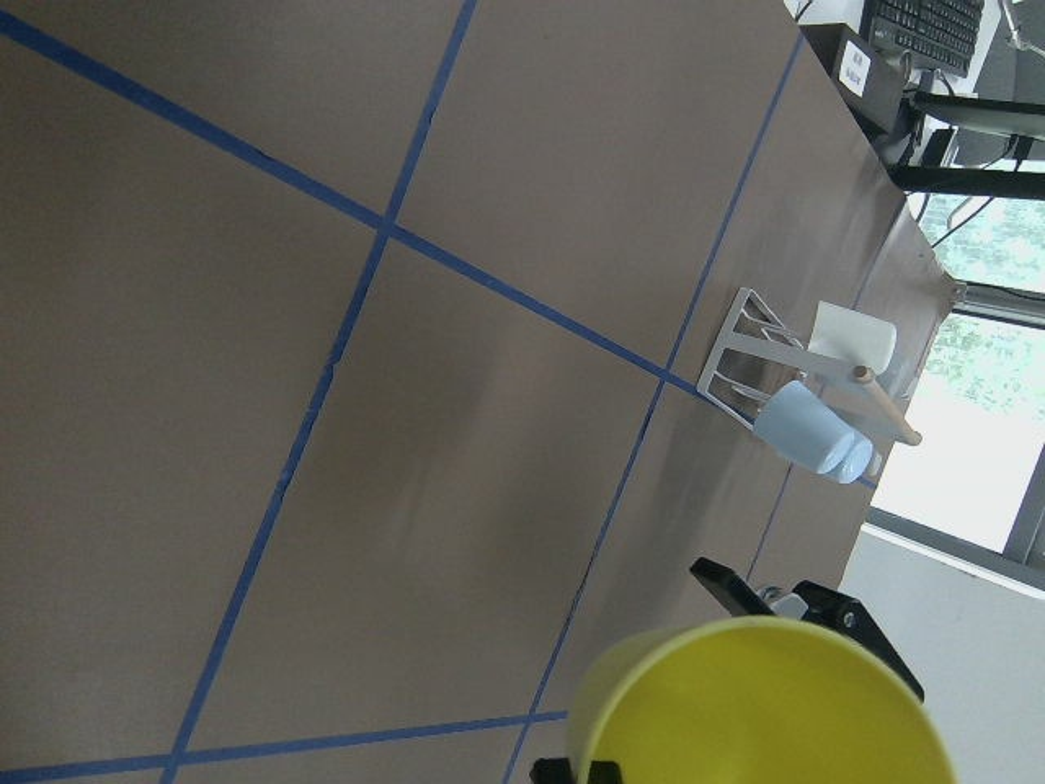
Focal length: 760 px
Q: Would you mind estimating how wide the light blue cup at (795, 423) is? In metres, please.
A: Something like 0.068 m.
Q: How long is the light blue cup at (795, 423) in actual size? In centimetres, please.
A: My estimate is 9.9 cm.
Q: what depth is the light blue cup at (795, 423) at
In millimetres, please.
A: It's about 795 mm away.
